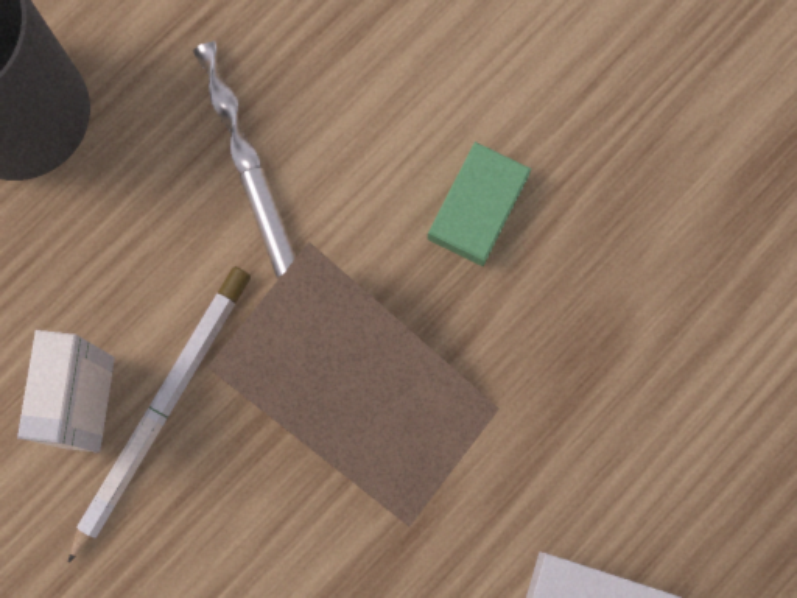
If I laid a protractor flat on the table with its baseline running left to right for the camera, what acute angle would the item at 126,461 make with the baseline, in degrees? 61
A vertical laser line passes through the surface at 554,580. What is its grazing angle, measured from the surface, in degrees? 90
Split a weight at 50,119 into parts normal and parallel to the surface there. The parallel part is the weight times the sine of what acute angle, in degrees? 89
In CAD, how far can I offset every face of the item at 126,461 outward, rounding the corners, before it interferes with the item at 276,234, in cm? 1
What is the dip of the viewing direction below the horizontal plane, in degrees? 80
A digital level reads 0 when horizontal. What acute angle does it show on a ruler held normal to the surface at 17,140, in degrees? 1
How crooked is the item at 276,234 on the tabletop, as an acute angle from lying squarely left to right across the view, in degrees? 69
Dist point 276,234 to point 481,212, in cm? 9
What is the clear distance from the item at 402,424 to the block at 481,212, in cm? 4
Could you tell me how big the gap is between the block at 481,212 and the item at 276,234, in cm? 6
